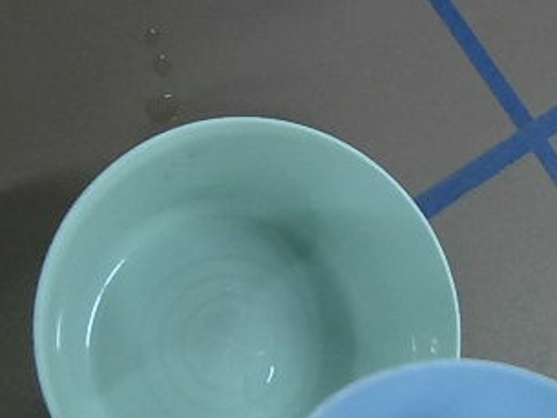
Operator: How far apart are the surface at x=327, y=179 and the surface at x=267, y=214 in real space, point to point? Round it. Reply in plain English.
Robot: It comes to 3 centimeters.
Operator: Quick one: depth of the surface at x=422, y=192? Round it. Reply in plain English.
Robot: Somewhere near 32 centimeters.
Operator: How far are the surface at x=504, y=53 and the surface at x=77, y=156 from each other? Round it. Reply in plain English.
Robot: Looks like 18 centimeters.
